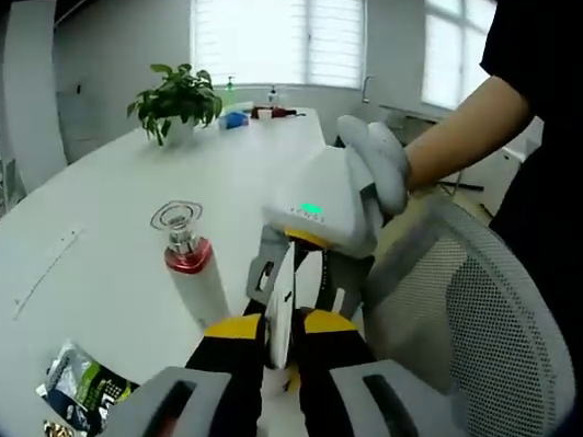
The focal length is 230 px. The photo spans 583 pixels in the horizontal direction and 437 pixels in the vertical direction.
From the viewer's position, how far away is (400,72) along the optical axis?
1874mm

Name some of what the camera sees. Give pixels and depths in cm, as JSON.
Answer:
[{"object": "pump bottle", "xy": [190, 269], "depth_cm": 17.5}]

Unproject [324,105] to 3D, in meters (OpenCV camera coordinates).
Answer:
(0.350, -1.133, 2.139)

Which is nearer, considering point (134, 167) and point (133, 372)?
point (133, 372)

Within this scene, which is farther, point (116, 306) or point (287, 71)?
point (287, 71)

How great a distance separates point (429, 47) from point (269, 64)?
177.3 centimetres

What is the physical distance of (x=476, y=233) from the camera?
18.2 cm

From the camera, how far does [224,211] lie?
46.4 centimetres

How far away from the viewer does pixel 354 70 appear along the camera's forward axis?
193.8 cm

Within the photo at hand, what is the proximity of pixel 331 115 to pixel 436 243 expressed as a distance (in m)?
2.254

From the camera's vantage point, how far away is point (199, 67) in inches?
74.69

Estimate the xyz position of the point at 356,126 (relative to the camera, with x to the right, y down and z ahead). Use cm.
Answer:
(3.4, -4.7, 10.9)

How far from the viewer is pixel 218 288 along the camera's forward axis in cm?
21.6

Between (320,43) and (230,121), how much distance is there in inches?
60.84

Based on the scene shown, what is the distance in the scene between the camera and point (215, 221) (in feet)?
1.431

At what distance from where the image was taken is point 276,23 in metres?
1.671

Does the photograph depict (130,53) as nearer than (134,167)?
No

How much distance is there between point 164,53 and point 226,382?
278.8cm
